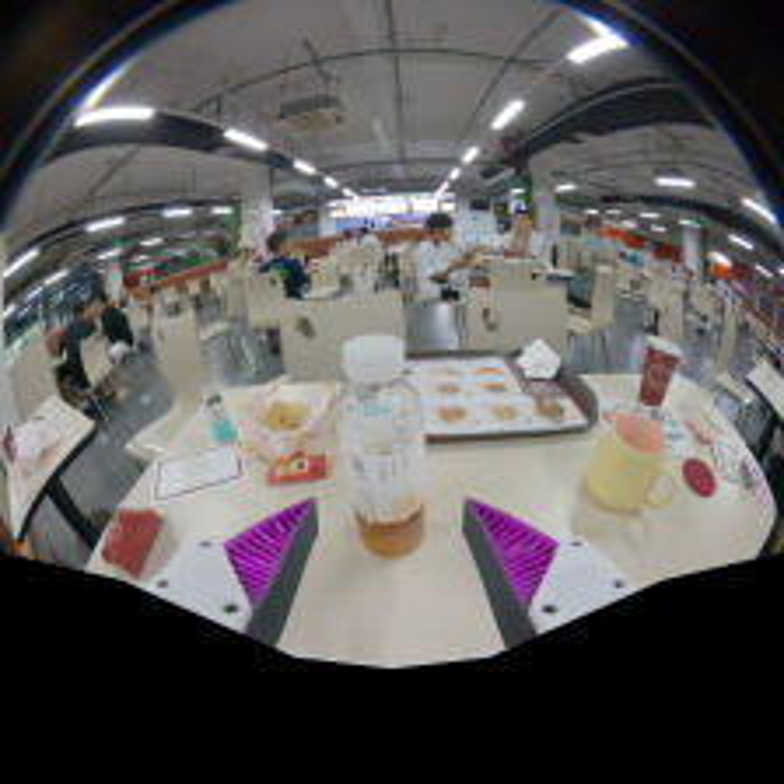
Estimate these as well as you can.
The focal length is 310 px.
Operator: Taking error as where the robot ended minus where it should be, in image x increasing rightward: if it should be at the cup but ended at the bottle at (379, 414), is the error positive or negative?
Robot: Negative
Operator: If a robot mixed up left and right and fetched what it thought was the left one of the cup and the bottle at (379, 414) in this image, which would it bring, the bottle at (379, 414) or the cup?
Robot: The cup
Operator: Would cropping away the right half of the photo leave the part of the tray at (572, 386) in it?
Robot: No
Operator: Tapping the tray at (572, 386) on its left edge sends it which way, away from the centre or toward the centre of the image?
Robot: Away from the centre
